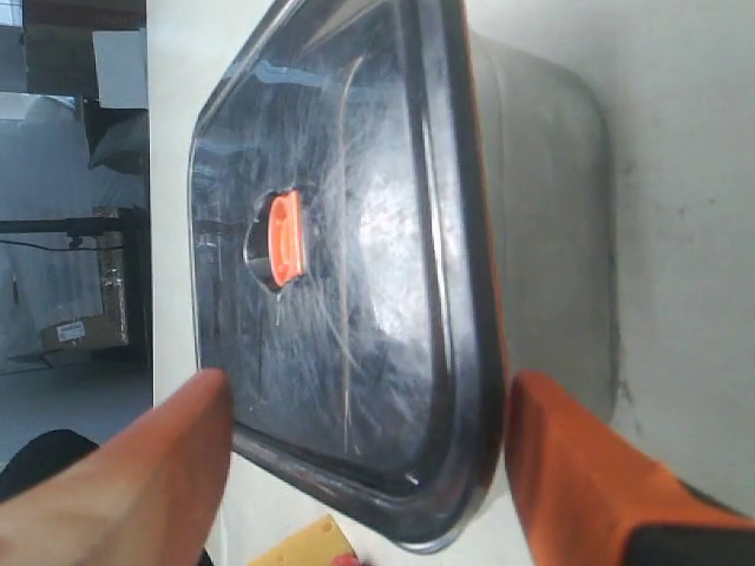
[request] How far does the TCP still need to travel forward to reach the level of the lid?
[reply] 2.4 centimeters from the fingertips.
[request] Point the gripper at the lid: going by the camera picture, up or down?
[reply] Up, in the image.
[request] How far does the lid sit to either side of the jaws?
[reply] 0.3 centimeters right to line up with the lid.
